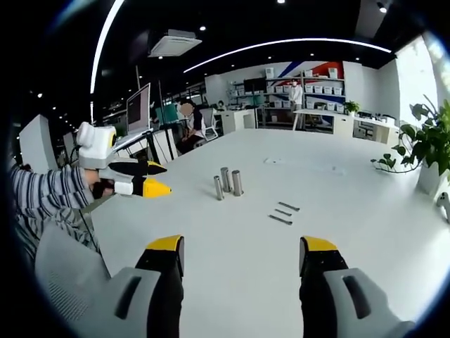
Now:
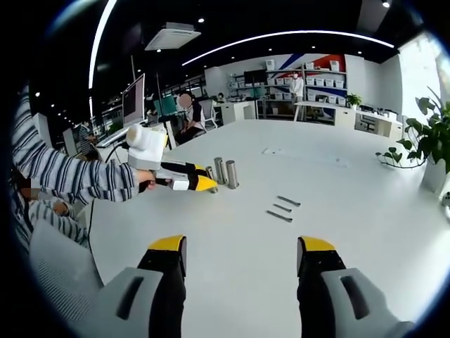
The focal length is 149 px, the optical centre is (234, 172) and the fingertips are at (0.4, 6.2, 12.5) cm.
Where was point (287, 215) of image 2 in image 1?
[288, 218]
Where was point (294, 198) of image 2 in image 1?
[293, 204]
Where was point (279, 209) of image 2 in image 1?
[280, 214]
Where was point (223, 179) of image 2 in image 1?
[229, 187]
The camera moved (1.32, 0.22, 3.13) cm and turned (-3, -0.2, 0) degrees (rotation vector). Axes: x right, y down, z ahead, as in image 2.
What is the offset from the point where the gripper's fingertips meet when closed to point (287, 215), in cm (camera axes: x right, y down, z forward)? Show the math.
Same point in image 1: (288, 218)
Lens distortion: small
Corrected for the turn = (288, 218) rotated by (3, 0.2, 0) degrees = (288, 210)
Shift in y = 210 − 215 = -5 px, too small to triangulate
Estimated depth ≈ 25.1 cm
Right of the camera ≈ 9.8 cm
Down from the camera ≈ 7.7 cm
Offset = (right, down, depth) − fingertips = (9.8, 7.7, 25.1) − (0.4, 6.2, 12.5) = (9.4, 1.5, 12.6) cm
Between the fingers? no
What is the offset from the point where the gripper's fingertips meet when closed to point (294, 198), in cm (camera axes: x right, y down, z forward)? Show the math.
Same point in image 1: (293, 204)
Lens distortion: small
Corrected for the turn = (293, 204) rotated by (3, 0.2, 0) degrees = (293, 196)
Shift in y = 196 − 198 = -2 px, too small to triangulate
Estimated depth ≈ 28.6 cm
Right of the camera ≈ 12.4 cm
Down from the camera ≈ 5.4 cm
Offset = (right, down, depth) − fingertips = (12.4, 5.4, 28.6) − (0.4, 6.2, 12.5) = (12.0, -0.8, 16.1) cm
Between the fingers? no
